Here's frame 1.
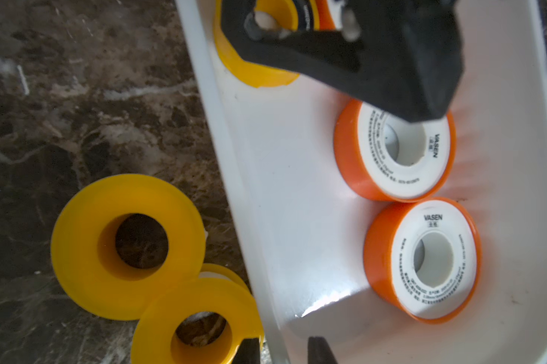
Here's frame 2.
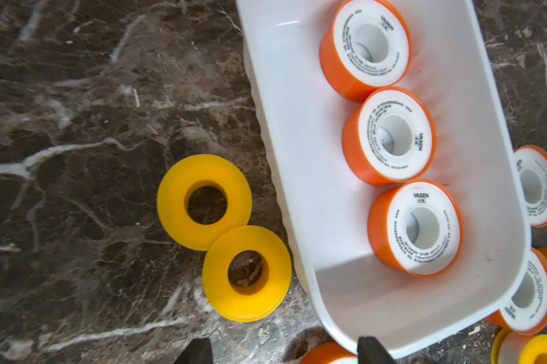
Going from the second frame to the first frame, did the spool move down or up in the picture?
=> down
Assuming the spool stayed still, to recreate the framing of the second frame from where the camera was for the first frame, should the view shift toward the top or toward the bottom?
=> toward the bottom
